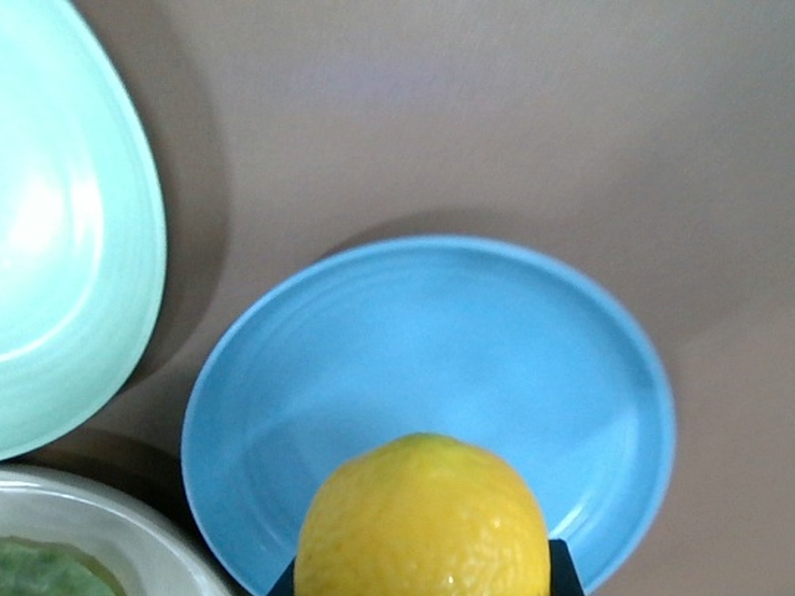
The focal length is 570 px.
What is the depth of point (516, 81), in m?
0.200
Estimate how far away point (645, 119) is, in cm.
20.9
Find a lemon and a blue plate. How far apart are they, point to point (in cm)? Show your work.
Lemon: pixel (424, 558), depth ≈ 11.3 cm
Blue plate: pixel (473, 339), depth ≈ 22.7 cm
Difference across the image ≈ 4.8 cm
Depth difference = 22.7 - 11.3 = 11.4 cm
Total distance = √(difference across the image² + depth difference²) = √(4.8² + 11.4²) = 12.4 cm
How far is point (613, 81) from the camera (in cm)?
20.3
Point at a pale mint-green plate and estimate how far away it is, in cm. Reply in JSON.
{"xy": [80, 206], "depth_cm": 18.9}
